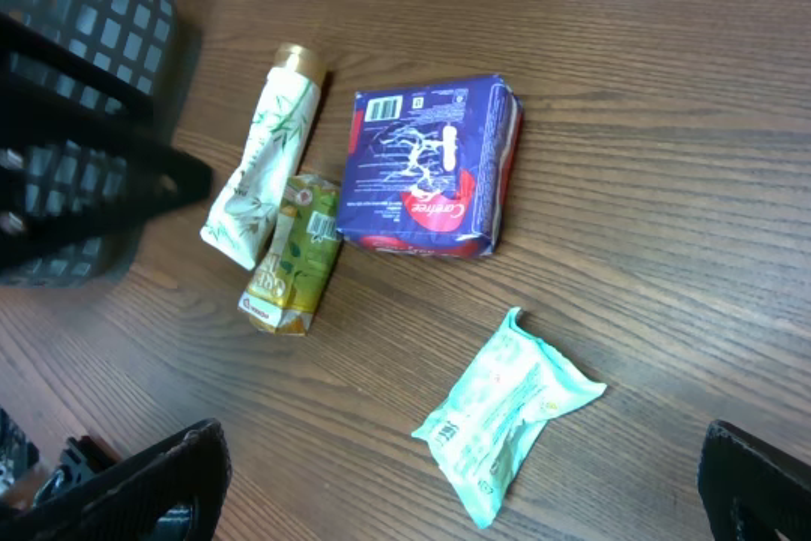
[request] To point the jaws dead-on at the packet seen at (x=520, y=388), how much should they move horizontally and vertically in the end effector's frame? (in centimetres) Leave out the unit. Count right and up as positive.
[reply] [+3.7, -12.8]
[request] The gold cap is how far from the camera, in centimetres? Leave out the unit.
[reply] 44.3
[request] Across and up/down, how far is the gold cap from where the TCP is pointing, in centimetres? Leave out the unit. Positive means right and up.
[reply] [-15.3, +6.1]
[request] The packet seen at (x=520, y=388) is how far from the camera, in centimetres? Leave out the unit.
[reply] 31.0
